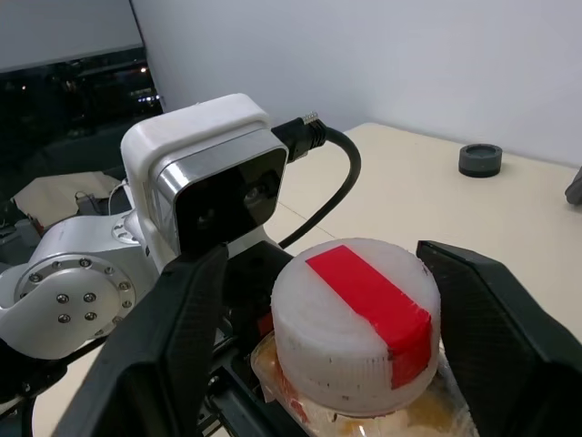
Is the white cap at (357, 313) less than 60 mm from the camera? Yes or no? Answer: No
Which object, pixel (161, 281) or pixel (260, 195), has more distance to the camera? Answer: Pixel (260, 195)
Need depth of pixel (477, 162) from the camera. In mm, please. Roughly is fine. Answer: ~569 mm
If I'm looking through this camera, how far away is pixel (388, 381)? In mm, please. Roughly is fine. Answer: ~78 mm
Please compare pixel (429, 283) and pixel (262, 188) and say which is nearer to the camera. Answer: Pixel (429, 283)
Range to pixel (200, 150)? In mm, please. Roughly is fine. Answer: ~113 mm
